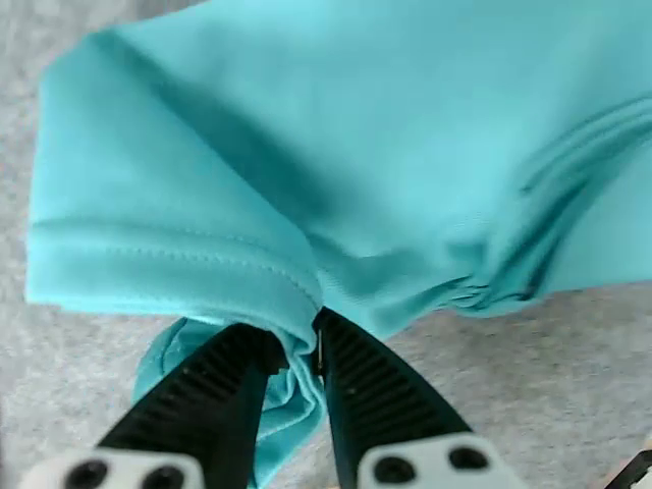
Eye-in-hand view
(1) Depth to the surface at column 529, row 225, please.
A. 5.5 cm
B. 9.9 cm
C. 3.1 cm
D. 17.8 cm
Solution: D
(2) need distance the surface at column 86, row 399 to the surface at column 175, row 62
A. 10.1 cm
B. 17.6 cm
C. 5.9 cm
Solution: B
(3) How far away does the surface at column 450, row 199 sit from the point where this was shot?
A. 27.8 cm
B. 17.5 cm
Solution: B
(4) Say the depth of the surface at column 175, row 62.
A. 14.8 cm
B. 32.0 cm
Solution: A
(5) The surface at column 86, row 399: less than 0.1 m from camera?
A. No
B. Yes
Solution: A
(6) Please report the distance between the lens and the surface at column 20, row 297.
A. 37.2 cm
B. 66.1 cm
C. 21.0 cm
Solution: C
